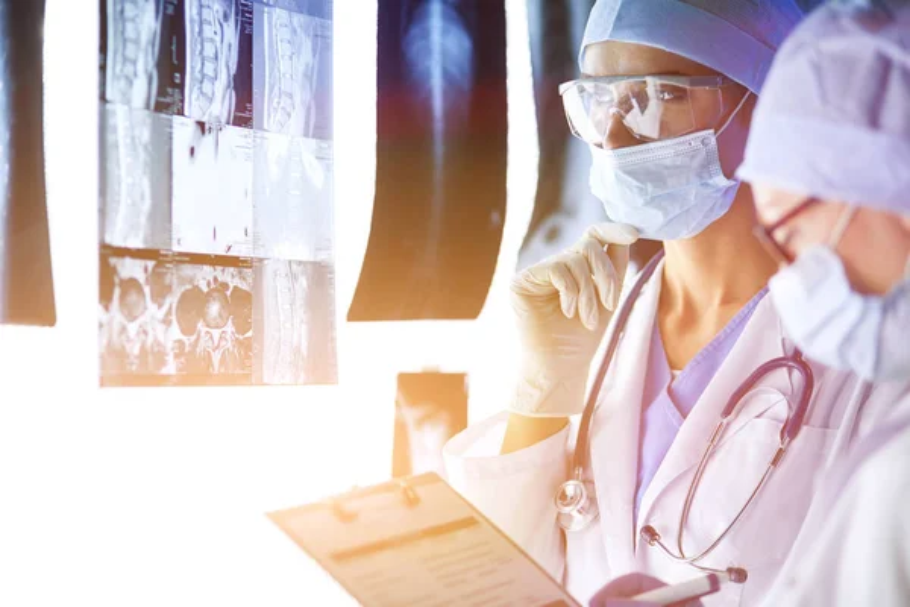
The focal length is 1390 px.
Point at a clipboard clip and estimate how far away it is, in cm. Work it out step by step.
Position in the image: (390, 486)
Edges: (332, 512), (414, 490)
Size in the image = √((414 − 332)² + (512 − 490)²) = 85 px
True size ≈ 6.7 cm
Distance = focal length × true size / size in the image = 1390 × 6.7 / 85 = 109.6 cm
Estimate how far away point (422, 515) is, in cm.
111.2
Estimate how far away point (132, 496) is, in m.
1.18
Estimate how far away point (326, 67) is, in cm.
131.6
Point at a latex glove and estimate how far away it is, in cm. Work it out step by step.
Position in the image: (566, 319)
Edges: (531, 416), (602, 223)
Size in the image = √((602 − 531)² + (416 − 223)²) = 206 px
True size ≈ 19.8 cm
Distance = focal length × true size / size in the image = 1390 × 19.8 / 206 = 133.6 cm
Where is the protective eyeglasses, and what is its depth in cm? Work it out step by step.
Position in the image: (643, 105)
Edges: (564, 108), (724, 103)
Size in the image = √((724 − 564)² + (108 − 103)²) = 160 px
True size ≈ 14.3 cm
Distance = focal length × true size / size in the image = 1390 × 14.3 / 160 = 124.2 cm
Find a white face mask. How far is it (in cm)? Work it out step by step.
Position in the image: (665, 184)
Edges: (592, 191), (736, 181)
Size in the image = √((736 − 592)² + (191 − 181)²) = 144 px
True size ≈ 13.1 cm
Distance = focal length × true size / size in the image = 1390 × 13.1 / 144 = 126.5 cm
